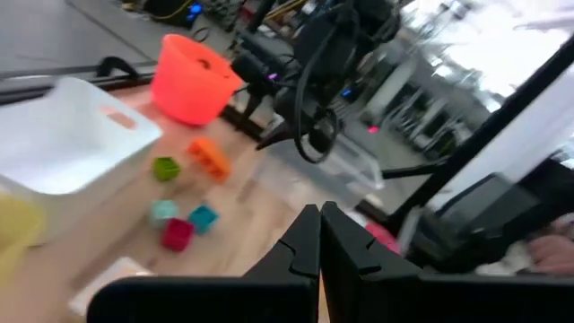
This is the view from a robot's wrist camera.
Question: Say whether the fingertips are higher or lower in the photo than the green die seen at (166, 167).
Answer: lower

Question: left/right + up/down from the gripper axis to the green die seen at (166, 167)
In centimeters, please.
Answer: left by 20.1 centimetres, then down by 10.1 centimetres

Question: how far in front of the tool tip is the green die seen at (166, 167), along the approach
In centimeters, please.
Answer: about 32.0 centimetres

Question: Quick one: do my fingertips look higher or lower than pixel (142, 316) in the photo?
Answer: higher

